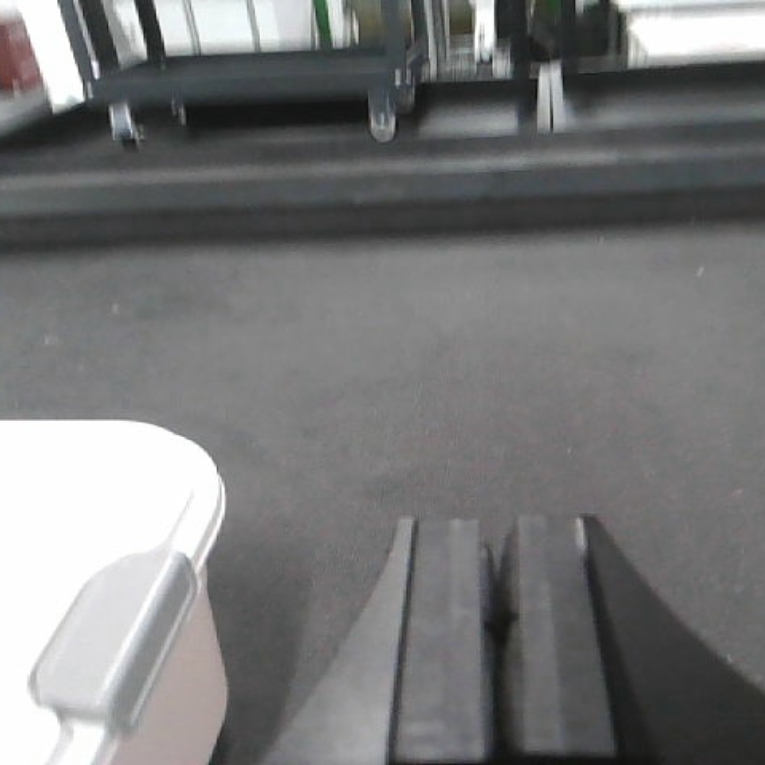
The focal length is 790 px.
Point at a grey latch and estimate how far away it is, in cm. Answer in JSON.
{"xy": [98, 668], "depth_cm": 26.0}
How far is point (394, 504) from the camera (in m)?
0.544
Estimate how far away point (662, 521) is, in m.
0.517
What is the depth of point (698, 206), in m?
0.945
